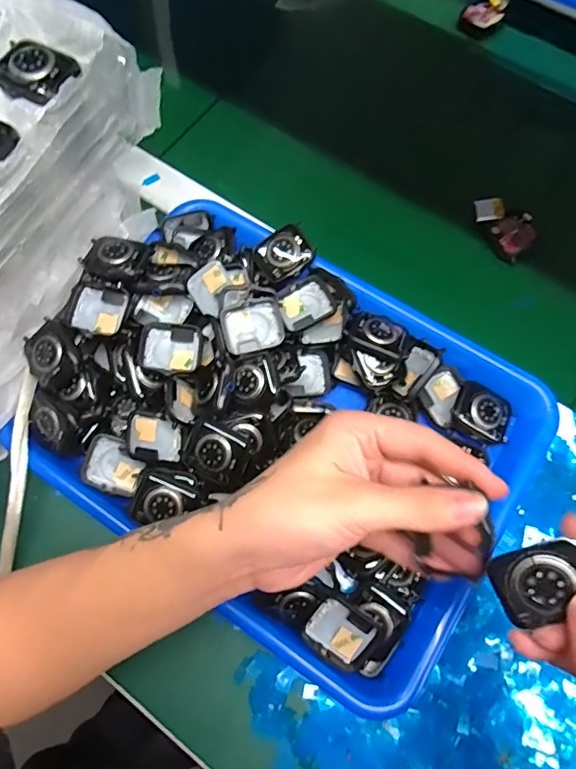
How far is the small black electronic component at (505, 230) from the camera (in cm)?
41.9
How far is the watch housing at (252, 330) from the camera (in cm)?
35.8
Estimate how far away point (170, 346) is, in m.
0.344
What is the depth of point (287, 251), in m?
0.372
